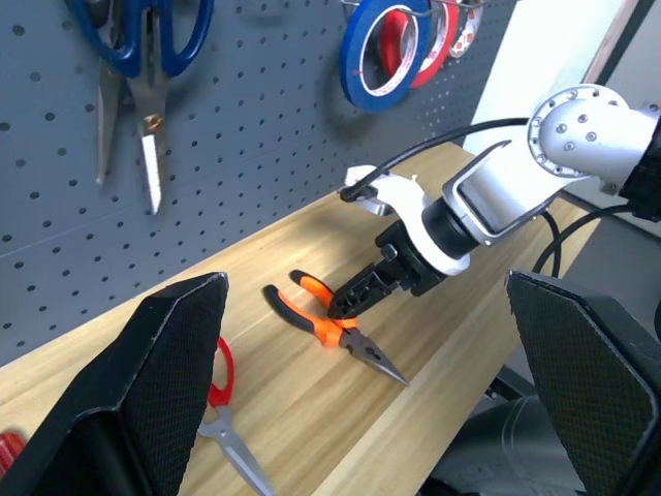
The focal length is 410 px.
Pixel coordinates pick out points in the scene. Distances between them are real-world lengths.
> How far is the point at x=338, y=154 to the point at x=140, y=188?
They're about 25.3 centimeters apart.
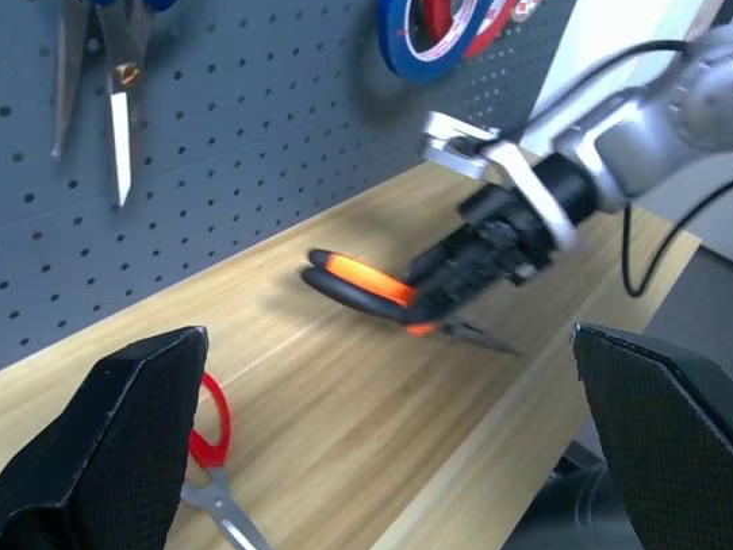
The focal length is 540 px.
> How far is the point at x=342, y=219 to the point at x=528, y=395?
They're about 23.4 centimeters apart.
